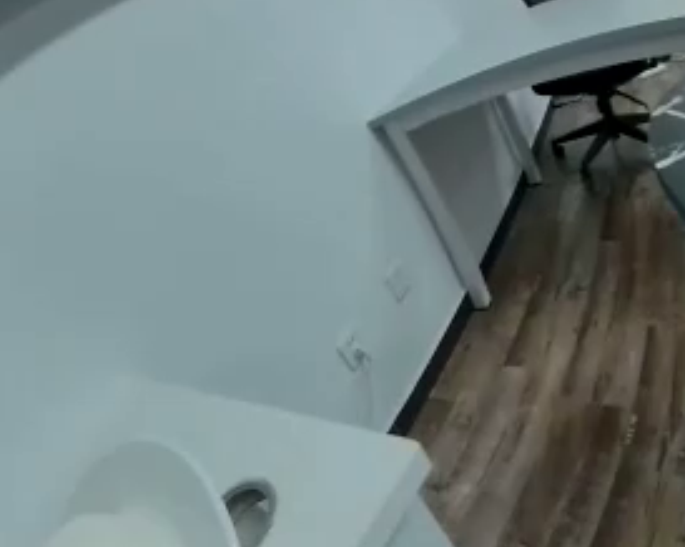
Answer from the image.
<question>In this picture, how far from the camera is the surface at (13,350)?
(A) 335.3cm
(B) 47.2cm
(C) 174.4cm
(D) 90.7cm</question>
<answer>(B) 47.2cm</answer>
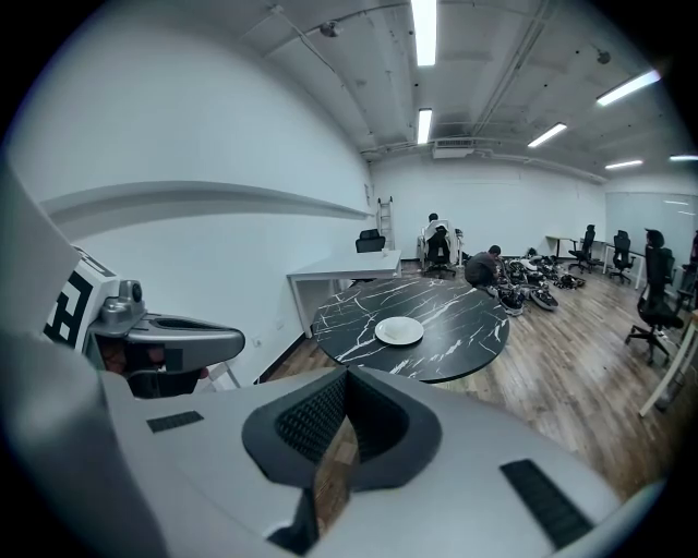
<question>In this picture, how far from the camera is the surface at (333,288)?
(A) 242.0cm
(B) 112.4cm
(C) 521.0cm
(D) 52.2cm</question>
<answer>(A) 242.0cm</answer>
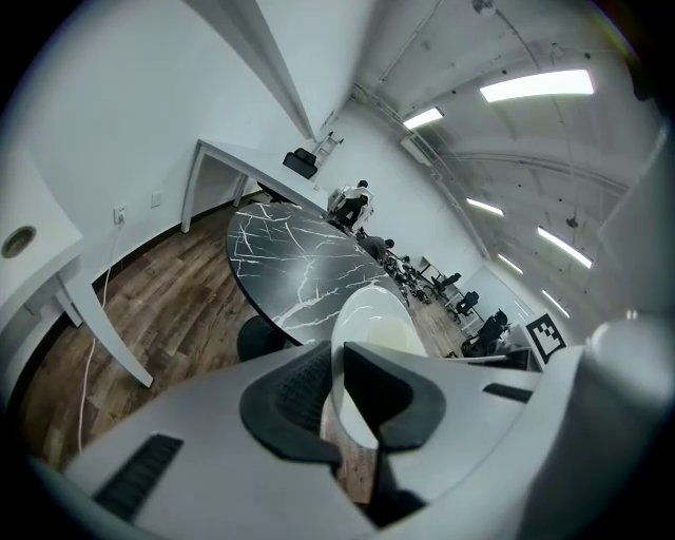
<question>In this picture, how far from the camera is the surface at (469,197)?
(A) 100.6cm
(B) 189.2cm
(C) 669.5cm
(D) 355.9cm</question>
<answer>(D) 355.9cm</answer>
